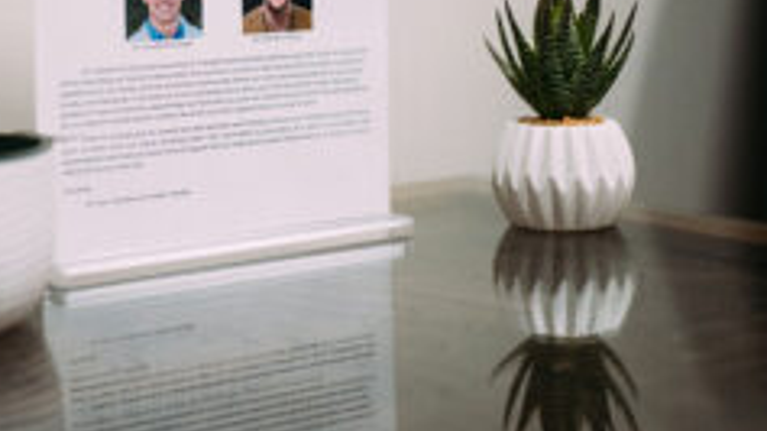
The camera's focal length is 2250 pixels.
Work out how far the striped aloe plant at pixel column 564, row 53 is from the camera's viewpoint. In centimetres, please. 125
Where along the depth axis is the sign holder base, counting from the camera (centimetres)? 117
